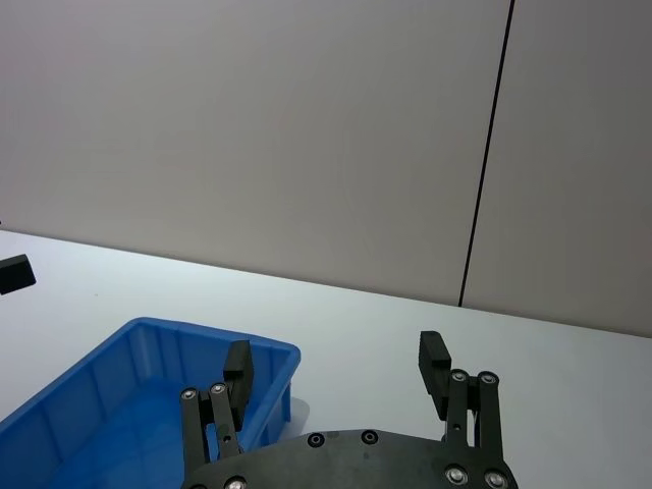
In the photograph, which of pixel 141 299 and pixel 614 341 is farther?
pixel 141 299

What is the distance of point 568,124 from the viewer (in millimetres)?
447

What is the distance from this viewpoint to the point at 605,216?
46.8cm

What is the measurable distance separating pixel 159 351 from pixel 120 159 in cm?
39.7

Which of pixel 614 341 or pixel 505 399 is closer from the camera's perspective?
pixel 505 399

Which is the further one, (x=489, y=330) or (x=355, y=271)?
(x=355, y=271)

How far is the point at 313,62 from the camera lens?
0.512 meters

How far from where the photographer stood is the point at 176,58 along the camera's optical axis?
1.859 ft

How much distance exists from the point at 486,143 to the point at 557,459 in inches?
13.34

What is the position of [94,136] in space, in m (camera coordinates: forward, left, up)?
(0.655, 0.379, 0.179)

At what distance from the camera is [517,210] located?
1.636 feet

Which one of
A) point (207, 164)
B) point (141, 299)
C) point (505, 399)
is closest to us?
point (505, 399)

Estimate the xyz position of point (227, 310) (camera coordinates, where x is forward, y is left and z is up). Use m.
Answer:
(0.552, 0.133, -0.090)

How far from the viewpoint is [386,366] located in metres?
0.452

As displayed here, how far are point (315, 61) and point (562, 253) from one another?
0.396m

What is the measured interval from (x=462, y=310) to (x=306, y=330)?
8.56 inches

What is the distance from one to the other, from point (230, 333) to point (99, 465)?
147 mm

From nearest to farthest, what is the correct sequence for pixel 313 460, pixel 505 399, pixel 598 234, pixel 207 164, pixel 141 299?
1. pixel 313 460
2. pixel 505 399
3. pixel 598 234
4. pixel 141 299
5. pixel 207 164

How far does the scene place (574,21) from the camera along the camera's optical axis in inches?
16.22

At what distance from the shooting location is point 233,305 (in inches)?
22.27

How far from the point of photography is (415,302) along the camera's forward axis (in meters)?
0.572

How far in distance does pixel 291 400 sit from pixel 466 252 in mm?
301

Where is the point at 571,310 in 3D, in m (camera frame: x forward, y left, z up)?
(0.524, -0.324, -0.086)
